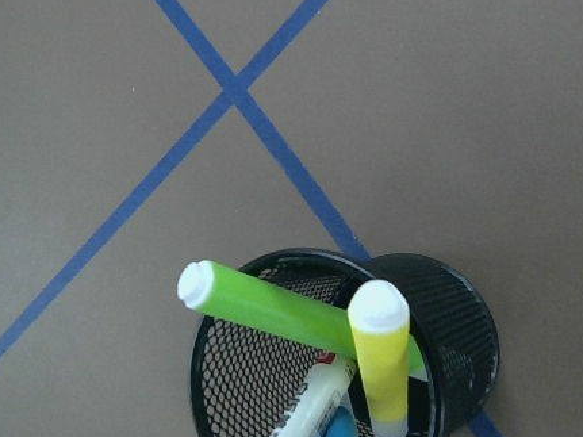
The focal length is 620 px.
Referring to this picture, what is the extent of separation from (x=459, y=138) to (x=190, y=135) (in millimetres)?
150

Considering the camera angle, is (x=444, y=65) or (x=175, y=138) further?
(x=175, y=138)

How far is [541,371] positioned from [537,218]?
0.215 feet

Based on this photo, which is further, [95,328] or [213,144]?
[95,328]

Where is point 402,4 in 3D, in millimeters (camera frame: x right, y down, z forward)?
(52, -101, 296)

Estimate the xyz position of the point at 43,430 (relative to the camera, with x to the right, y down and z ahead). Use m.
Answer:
(-0.158, 0.136, 0.400)

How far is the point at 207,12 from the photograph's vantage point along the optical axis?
0.348 m

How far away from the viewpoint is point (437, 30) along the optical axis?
11.32 inches

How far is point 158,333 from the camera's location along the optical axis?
0.359 metres

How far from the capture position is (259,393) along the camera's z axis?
25.0cm

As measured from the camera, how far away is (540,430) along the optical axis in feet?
0.862

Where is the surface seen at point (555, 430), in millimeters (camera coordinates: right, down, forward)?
(112, 90, 260)

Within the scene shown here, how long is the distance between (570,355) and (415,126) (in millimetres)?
121

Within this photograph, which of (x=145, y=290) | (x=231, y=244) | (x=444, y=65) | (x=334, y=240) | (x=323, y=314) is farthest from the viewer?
(x=145, y=290)

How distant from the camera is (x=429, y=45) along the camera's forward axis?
28.9 cm

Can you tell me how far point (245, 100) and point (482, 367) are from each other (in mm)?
180

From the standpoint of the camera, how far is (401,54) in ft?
0.970

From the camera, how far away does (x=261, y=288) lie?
0.615 feet

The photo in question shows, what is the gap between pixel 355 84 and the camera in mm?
306

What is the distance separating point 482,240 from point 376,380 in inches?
4.55

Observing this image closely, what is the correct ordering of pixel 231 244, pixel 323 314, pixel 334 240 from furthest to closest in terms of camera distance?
pixel 231 244, pixel 334 240, pixel 323 314

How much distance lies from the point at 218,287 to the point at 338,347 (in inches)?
2.02

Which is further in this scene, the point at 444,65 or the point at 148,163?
the point at 148,163
